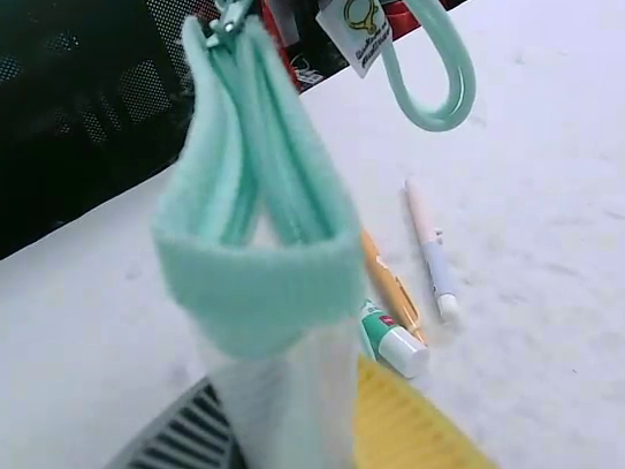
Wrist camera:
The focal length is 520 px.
[INFO] distance the green-and-white stick at (390,341) to the spot at pixel (616,279): 5 inches
[INFO] camera-to-green-and-white stick at (390,341) distance: 11 inches
[INFO] the orange pen at (390,288) camera distance: 12 inches
[INFO] depth gap the spot at pixel (349,183) vs the white pen at (431,251): 3 inches
[INFO] far object the spot at pixel (616,279) vs the spot at pixel (504,220): the spot at pixel (504,220)
